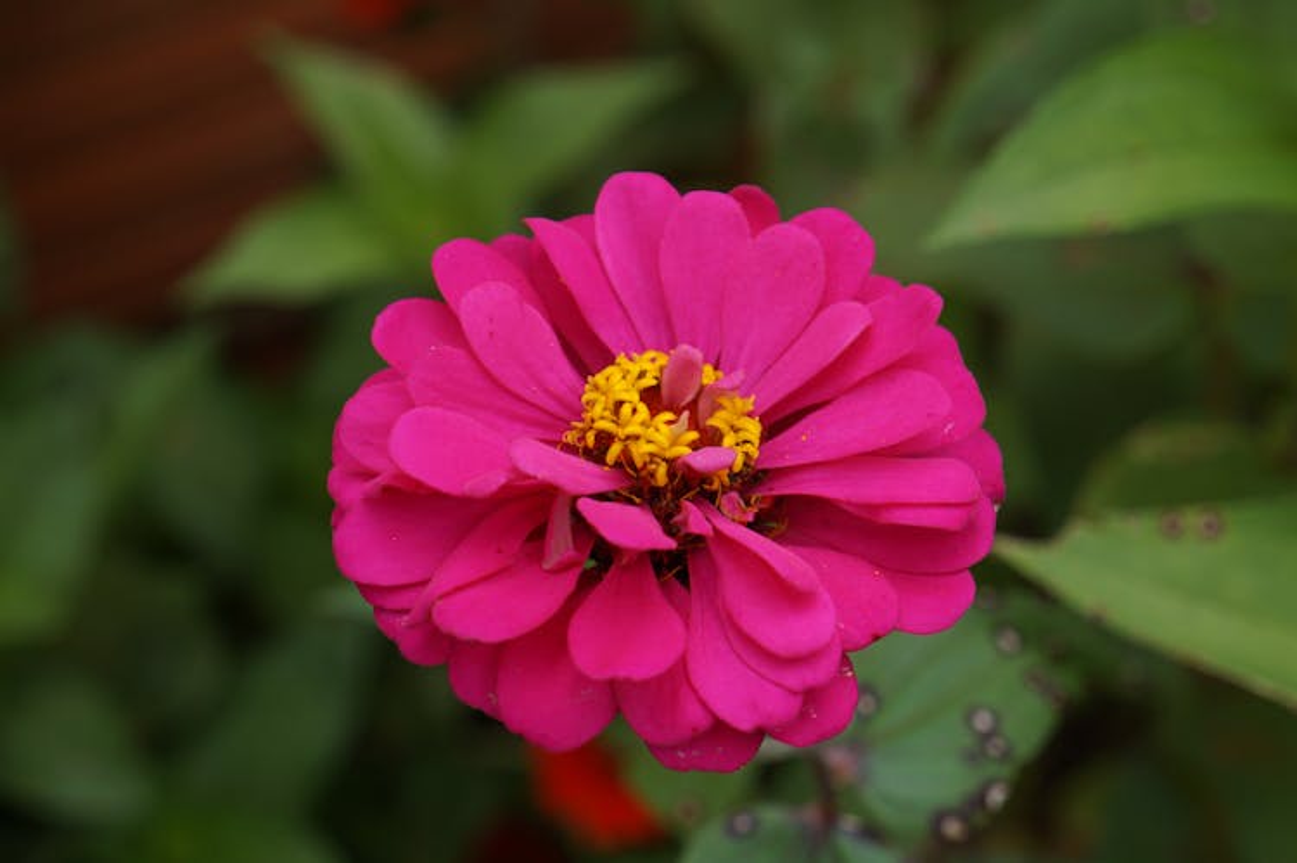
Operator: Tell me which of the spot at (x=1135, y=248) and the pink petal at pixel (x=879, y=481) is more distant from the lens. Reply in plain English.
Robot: The spot at (x=1135, y=248) is further.
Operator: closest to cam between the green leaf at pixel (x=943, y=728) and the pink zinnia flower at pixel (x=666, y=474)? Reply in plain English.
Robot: I'd say the pink zinnia flower.
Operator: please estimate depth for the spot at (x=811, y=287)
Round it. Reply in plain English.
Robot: The spot at (x=811, y=287) sits about 29 cm away.
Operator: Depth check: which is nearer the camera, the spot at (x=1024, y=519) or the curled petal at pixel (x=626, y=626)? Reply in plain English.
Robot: Looks like the curled petal at pixel (x=626, y=626).
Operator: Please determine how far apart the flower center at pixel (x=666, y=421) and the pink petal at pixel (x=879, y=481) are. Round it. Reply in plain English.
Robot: That's roughly 3 cm.
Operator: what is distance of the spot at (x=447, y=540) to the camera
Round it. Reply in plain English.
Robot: Somewhere near 28 cm.
